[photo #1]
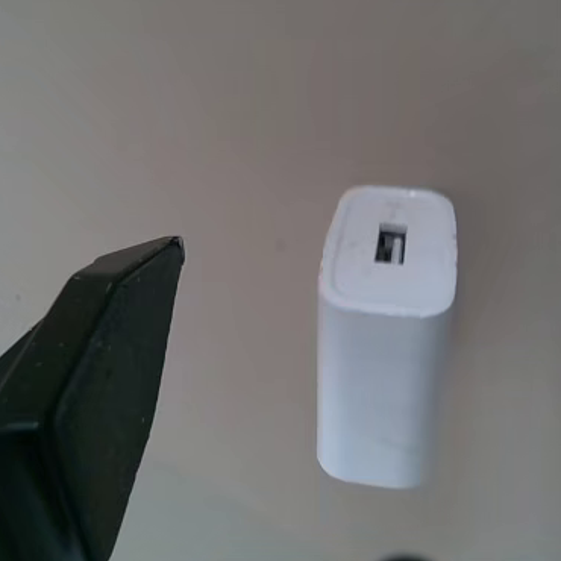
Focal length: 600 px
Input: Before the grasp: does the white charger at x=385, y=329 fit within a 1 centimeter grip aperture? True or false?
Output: false
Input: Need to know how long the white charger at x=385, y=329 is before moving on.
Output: around 6.0 centimeters
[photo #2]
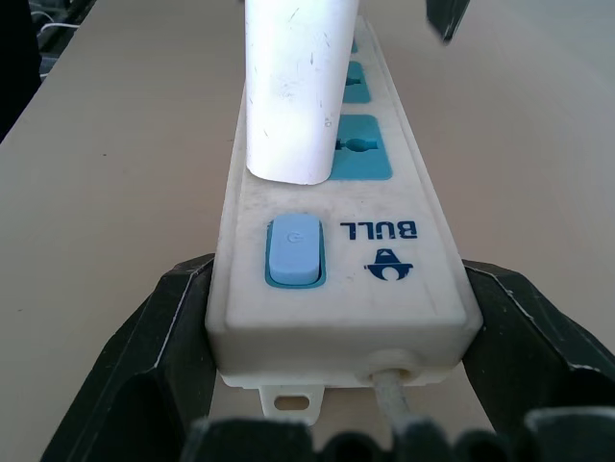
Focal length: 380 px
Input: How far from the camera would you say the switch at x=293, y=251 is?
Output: around 8.0 centimeters
